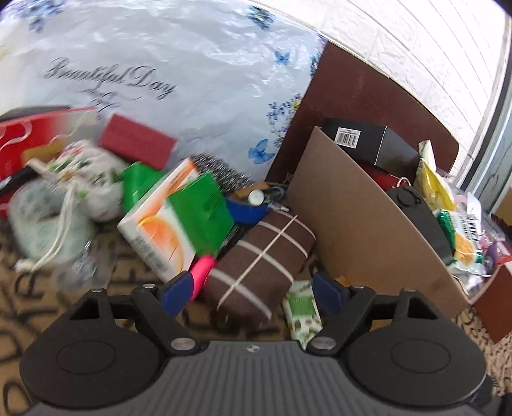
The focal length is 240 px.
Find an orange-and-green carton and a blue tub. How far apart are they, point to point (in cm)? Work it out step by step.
Orange-and-green carton: pixel (172, 218), depth ≈ 18.6 cm
Blue tub: pixel (245, 208), depth ≈ 24.7 cm
Offset across the image ≈ 5.9 cm
Depth offset = 24.7 − 18.6 = 6.1 cm
Distance = √(offset across the image² + depth offset²) = √(5.9² + 6.1²) = 8.5 cm
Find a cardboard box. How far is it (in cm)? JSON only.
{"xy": [367, 224], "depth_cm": 20.4}
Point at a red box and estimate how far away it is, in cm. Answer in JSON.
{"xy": [137, 141], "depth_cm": 19.0}
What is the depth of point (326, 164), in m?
0.260
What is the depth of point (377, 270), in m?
0.190
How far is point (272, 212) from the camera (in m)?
0.261
